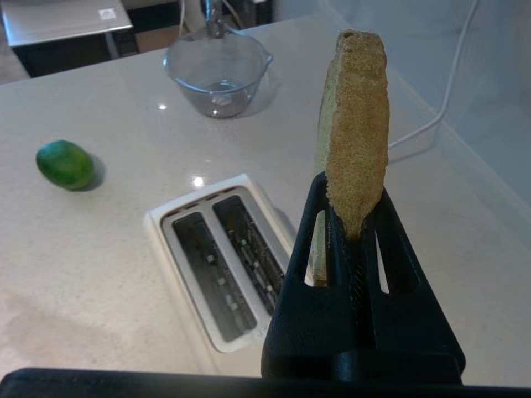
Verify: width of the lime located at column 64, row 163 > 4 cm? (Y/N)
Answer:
Y
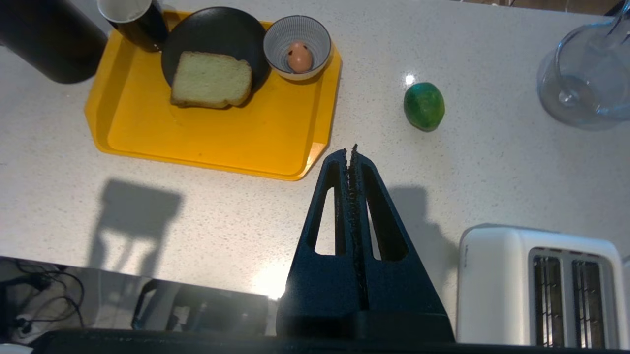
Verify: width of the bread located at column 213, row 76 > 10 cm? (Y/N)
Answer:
Y
